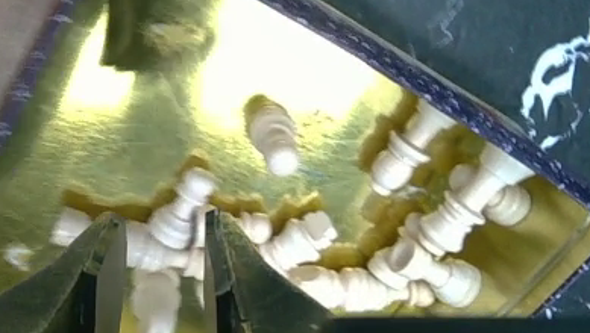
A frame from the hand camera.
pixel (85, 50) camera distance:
201 millimeters.
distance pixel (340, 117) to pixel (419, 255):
54 millimeters.
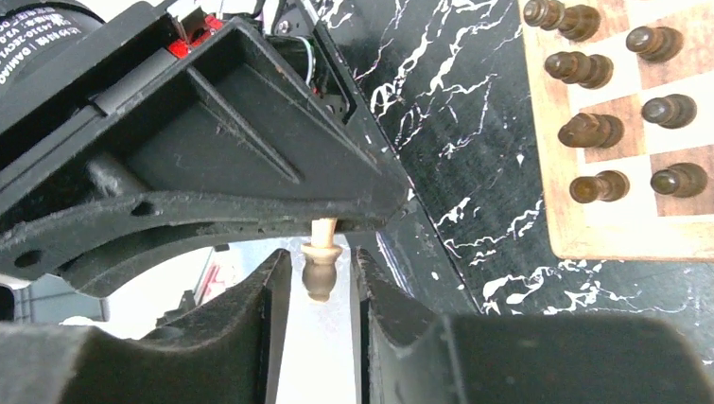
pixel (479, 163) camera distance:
311 millimeters.
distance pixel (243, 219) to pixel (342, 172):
35 millimeters.
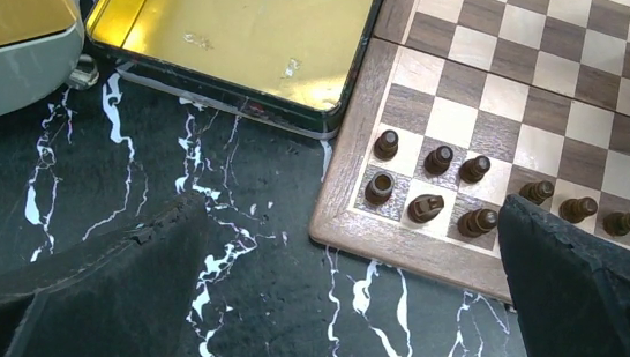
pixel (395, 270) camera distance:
332 millimeters.
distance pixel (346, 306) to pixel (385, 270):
34 millimeters.
